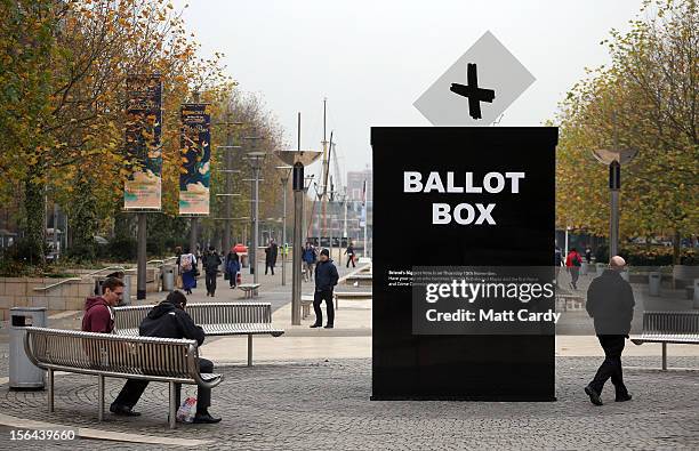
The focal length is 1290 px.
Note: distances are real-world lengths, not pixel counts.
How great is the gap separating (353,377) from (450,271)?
333 cm

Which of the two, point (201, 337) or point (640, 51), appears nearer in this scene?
point (201, 337)

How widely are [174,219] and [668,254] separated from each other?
79.4 ft

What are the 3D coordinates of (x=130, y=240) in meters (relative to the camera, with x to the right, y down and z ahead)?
(-9.37, 0.64, 55.25)

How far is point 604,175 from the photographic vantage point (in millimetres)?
53406

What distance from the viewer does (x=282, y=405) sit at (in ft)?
47.1

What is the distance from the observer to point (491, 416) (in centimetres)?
1359

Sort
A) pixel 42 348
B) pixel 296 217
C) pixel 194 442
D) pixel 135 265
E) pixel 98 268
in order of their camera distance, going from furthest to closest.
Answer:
pixel 135 265
pixel 98 268
pixel 296 217
pixel 42 348
pixel 194 442

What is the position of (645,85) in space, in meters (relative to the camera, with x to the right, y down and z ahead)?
(10.25, -4.86, 44.56)

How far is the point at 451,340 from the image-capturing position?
14.6m

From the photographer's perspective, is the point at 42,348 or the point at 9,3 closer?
the point at 42,348

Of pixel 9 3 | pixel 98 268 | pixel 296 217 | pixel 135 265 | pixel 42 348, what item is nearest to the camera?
pixel 42 348

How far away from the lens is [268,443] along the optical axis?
11672mm

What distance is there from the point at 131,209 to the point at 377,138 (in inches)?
861

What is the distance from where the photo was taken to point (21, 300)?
103 feet

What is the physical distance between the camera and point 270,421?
1308 centimetres

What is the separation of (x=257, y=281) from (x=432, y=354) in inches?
1669

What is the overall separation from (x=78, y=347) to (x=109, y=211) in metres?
38.8

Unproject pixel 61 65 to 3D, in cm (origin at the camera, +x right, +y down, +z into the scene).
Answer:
(-720, -399, 3219)

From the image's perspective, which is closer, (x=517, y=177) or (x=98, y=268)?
(x=517, y=177)

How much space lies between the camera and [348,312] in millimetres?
33969

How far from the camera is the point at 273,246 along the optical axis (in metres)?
73.3

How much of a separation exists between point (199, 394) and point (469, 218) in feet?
12.4
